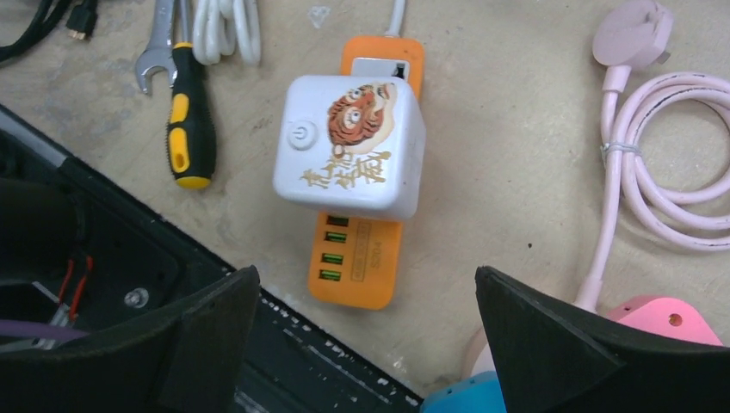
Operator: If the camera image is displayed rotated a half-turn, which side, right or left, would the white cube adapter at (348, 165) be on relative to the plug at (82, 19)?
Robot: Left
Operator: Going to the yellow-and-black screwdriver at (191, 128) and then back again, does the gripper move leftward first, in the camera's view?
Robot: Yes
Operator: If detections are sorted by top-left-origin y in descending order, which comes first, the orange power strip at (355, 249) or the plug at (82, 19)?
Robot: The orange power strip
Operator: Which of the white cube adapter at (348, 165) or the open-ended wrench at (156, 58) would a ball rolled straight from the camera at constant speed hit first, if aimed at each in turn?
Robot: The white cube adapter
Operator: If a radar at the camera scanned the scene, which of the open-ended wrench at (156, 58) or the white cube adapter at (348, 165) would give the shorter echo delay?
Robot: The white cube adapter
